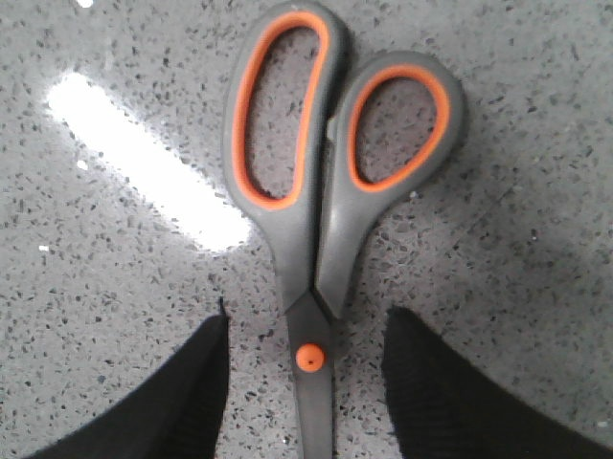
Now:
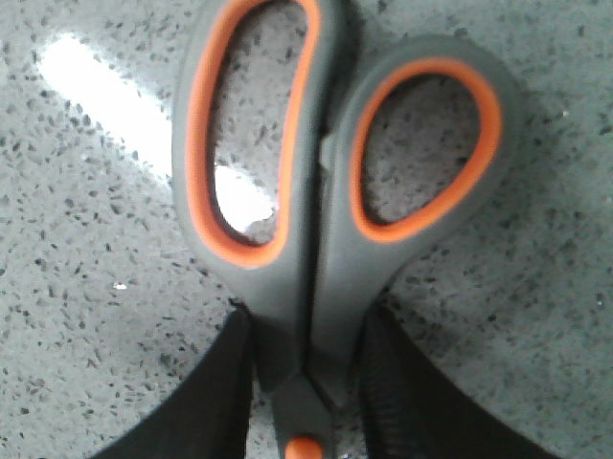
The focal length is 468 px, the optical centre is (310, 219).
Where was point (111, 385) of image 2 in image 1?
[169, 298]
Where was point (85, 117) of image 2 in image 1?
[166, 93]
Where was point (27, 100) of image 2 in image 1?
[125, 81]
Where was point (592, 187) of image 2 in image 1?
[524, 150]
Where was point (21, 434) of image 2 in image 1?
[93, 339]
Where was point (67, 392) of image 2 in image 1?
[134, 304]
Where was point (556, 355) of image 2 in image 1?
[504, 276]
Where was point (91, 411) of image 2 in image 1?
[151, 319]
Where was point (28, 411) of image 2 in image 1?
[100, 319]
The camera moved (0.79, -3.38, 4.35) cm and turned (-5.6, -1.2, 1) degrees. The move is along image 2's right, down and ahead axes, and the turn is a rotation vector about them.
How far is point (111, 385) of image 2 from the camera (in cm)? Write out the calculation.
In image 1: (169, 298)
Lens distortion: small
Without the rotation = (169, 298) rotated by (5.6, 1.2, -1) degrees = (182, 254)
Disparity in y = 254 - 385 = -131 px
Pixels from centre = 254 - 219 = 35 px
Depth = (focal length × move down - pixels from centre × move ahead) / disparity = (468 × (-3.38) - 35 × 4.35) / (-131) = (-1581.84 - 152.25) / (-131) = -1734.09 / (-131) = 13.2 cm
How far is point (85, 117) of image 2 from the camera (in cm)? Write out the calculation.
In image 1: (166, 93)
Lens distortion: small
Without the rotation = (166, 93) rotated by (5.6, 1.2, -1) degrees = (170, 46)
Disparity in x = 170 - 85 = 85 px
Pixels from centre = 170 - 310 = -140 px
Depth = (focal length × move right - pixels from centre × move ahead) / disparity = (468 × 0.79 - (-140) × 4.35) / 85 = (369.72 - (-609)) / 85 = 978.72 / 85 = 11.5 cm
